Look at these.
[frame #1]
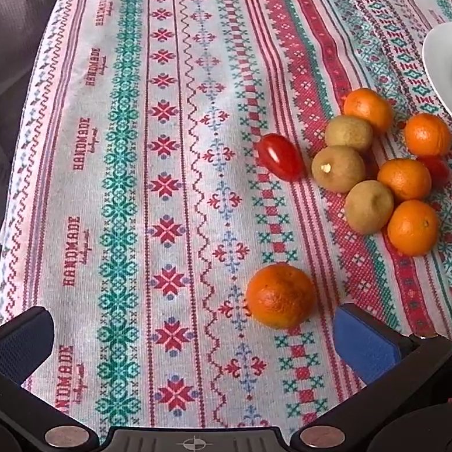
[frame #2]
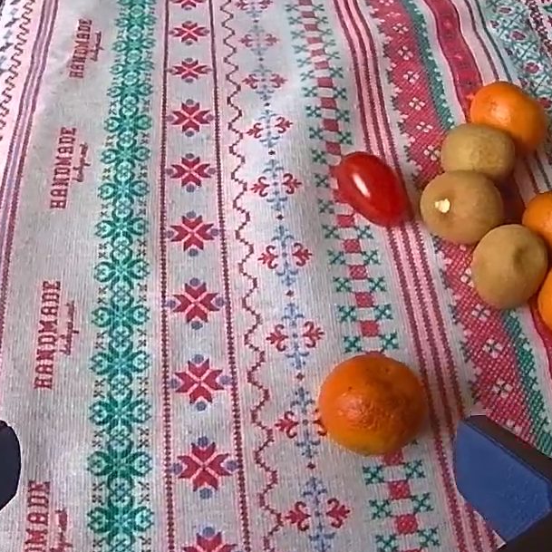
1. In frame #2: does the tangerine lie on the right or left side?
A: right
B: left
A
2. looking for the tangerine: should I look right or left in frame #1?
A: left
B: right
B
